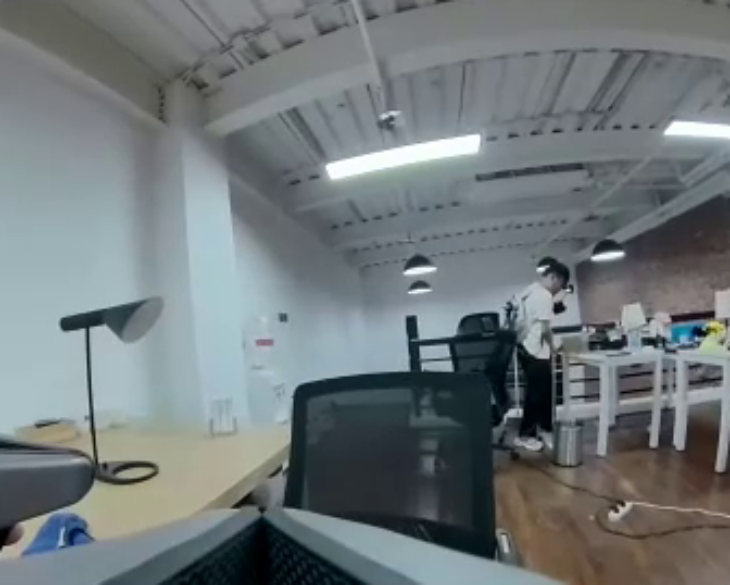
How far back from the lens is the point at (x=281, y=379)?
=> 2.53 m
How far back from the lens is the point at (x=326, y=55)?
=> 1.85 m
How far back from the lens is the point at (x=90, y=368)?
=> 0.67 m
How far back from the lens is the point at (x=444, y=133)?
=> 3.38 m
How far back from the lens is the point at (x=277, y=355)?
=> 2.77 m
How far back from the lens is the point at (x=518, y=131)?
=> 3.44 m
